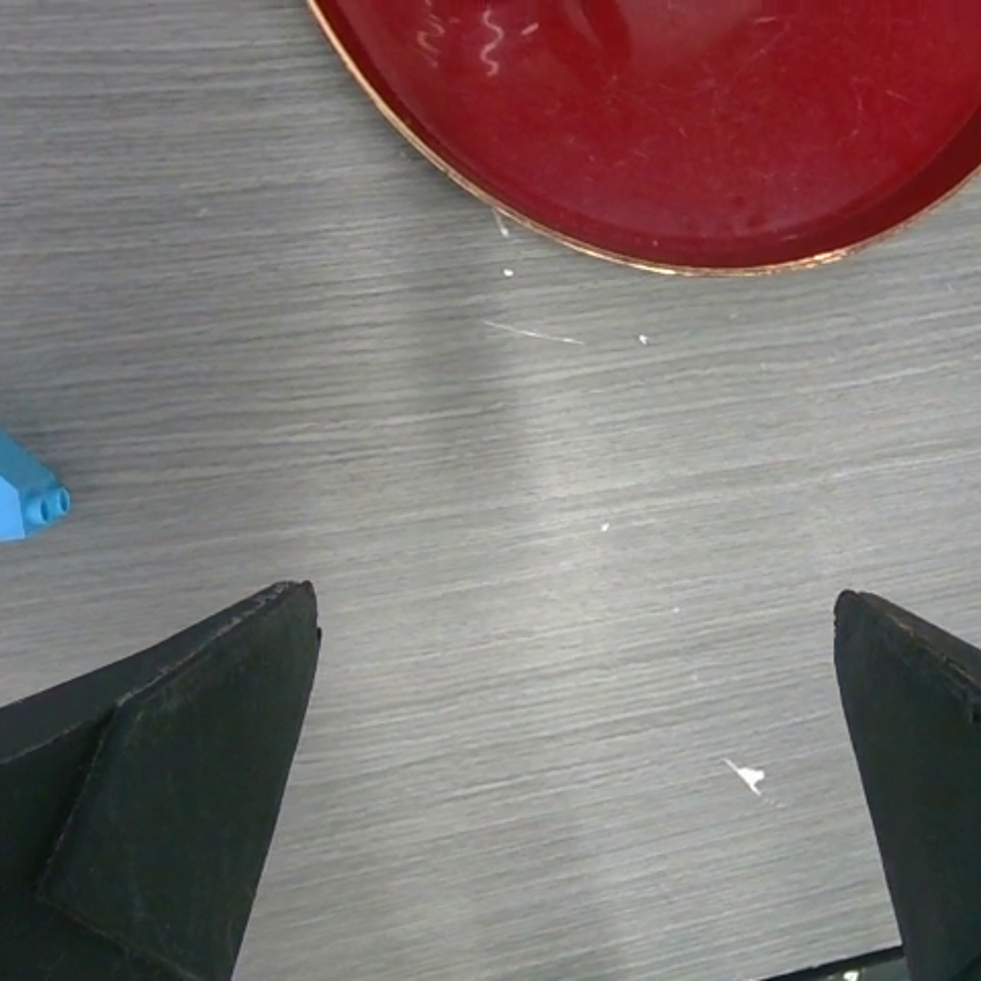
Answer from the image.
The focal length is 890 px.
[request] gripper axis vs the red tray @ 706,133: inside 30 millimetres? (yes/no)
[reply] no
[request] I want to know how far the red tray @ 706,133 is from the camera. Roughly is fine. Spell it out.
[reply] three hundred twenty-two millimetres
